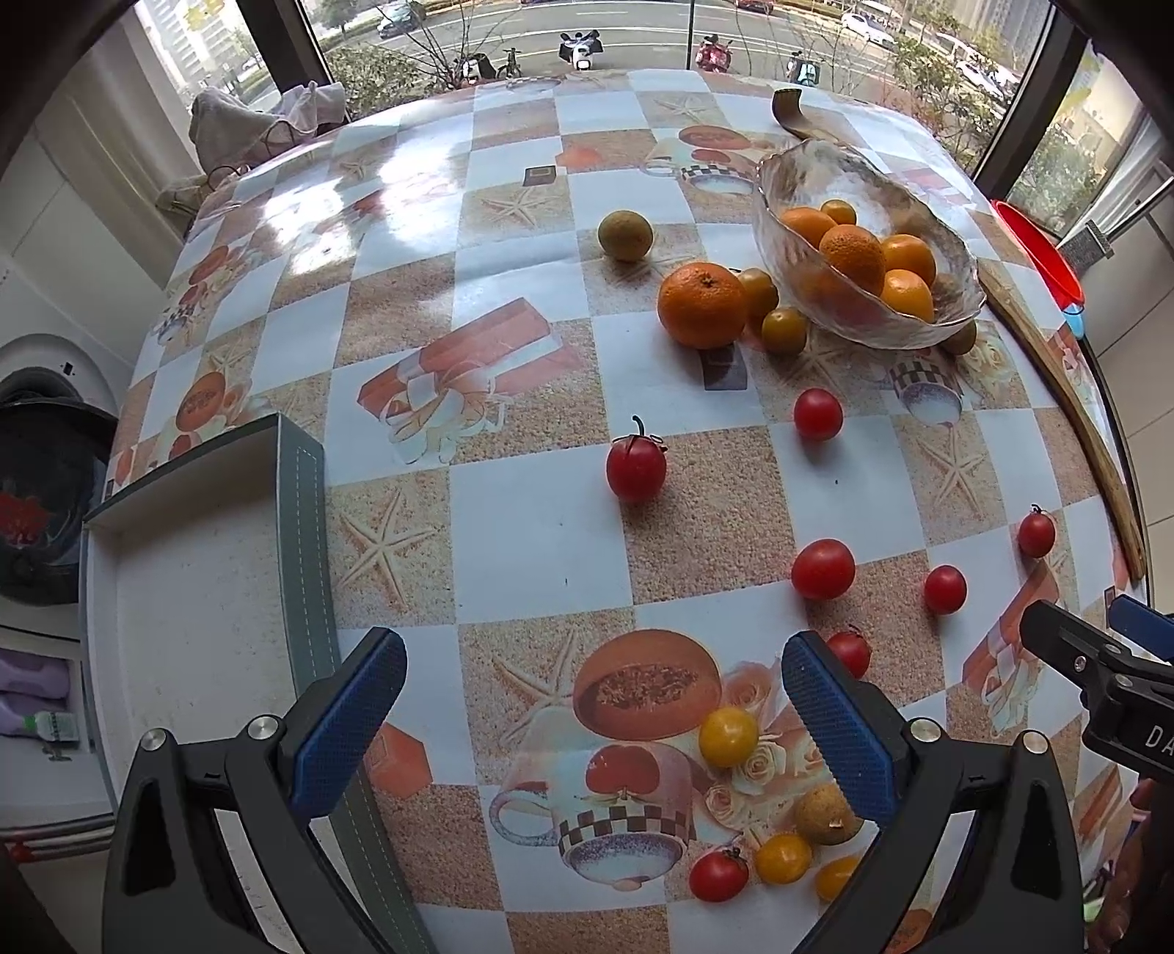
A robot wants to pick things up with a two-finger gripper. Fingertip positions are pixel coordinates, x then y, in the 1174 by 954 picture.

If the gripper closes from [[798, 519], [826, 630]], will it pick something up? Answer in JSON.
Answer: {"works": true}

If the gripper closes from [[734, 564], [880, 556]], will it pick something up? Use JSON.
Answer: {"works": true}

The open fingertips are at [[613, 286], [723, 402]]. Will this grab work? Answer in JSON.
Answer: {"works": false, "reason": "slips"}

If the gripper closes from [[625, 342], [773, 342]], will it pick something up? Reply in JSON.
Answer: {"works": false, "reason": "blocked"}

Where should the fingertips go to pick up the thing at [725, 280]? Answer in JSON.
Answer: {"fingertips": [[649, 269], [756, 382]]}

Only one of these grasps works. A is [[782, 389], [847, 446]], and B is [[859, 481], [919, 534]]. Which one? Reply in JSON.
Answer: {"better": "A", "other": "misses"}

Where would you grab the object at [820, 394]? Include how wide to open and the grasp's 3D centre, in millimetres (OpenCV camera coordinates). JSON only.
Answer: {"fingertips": [[773, 387], [847, 459]], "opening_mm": 44, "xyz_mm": [92, -33, 171]}

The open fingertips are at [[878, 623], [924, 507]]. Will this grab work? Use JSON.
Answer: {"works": false, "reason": "misses"}

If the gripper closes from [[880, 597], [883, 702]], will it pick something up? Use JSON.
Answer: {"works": false, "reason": "misses"}

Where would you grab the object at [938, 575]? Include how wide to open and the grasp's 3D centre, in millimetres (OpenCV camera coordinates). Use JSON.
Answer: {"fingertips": [[931, 542], [939, 641]], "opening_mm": 43, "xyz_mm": [147, 38, 149]}

